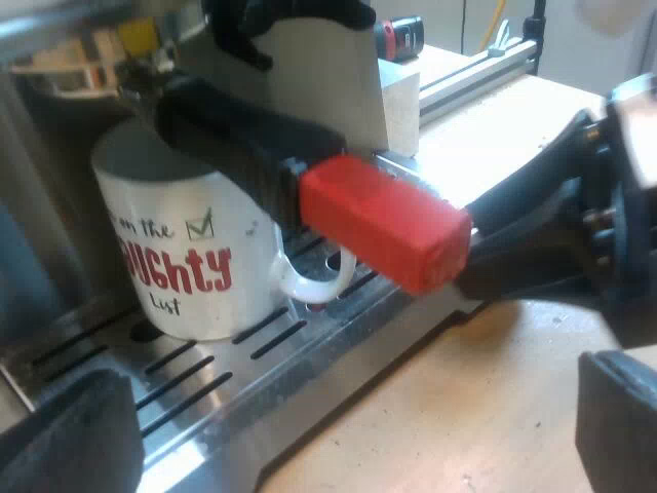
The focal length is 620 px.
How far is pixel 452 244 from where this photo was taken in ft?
0.511

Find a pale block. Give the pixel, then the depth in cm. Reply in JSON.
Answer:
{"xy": [400, 98], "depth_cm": 52.2}

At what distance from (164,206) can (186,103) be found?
2.90 inches

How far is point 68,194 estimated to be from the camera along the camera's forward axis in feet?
1.027

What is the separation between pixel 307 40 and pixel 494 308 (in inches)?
8.11

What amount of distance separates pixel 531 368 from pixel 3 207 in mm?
296

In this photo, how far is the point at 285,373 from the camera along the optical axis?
30.7 centimetres

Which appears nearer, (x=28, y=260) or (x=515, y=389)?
(x=28, y=260)

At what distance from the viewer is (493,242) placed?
269 millimetres

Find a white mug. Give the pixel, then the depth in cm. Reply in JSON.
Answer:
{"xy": [190, 257], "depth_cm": 28.7}

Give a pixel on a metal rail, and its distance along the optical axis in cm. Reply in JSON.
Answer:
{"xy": [482, 72], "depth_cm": 65.3}

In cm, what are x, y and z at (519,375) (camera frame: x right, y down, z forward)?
(10.7, 6.6, 36.7)

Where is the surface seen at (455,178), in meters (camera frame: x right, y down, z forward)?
(0.103, -0.073, 0.540)

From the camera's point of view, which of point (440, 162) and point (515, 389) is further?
point (440, 162)

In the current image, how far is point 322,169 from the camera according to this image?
0.579ft

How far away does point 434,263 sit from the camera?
154mm

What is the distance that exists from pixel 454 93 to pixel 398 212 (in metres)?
0.513

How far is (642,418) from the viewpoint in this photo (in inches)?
3.68

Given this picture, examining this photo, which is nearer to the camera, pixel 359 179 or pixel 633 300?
pixel 359 179

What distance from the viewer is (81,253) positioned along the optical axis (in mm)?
333

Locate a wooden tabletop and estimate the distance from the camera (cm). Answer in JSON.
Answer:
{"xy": [441, 411], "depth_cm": 34.9}
